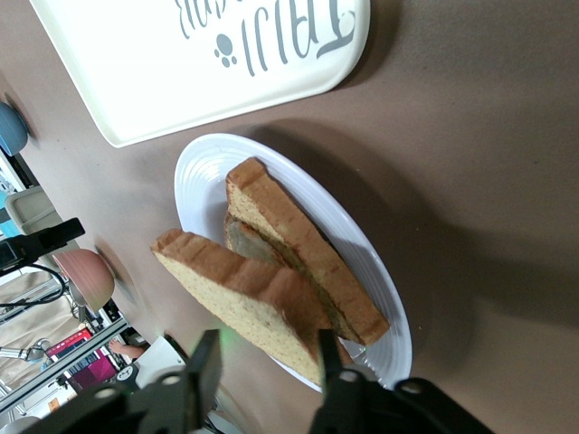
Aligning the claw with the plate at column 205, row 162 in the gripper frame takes 0.046 meters left and 0.088 meters up.
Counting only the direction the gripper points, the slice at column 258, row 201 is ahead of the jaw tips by 0.026 meters.
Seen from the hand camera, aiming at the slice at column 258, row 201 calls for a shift up.
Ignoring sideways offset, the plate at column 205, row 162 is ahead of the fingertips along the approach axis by 0.081 meters.
